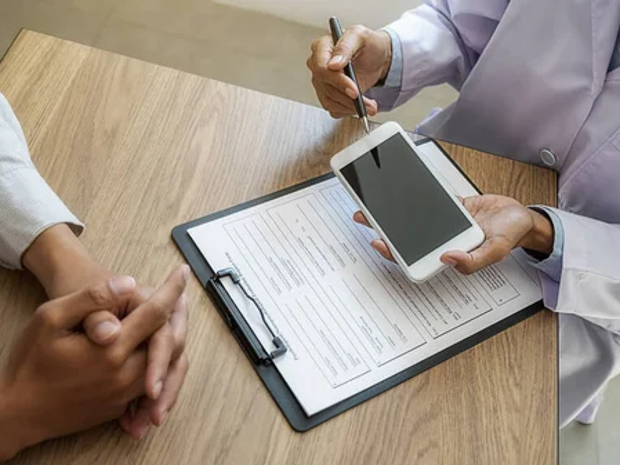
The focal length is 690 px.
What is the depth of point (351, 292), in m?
0.67
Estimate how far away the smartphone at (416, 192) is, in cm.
75.4
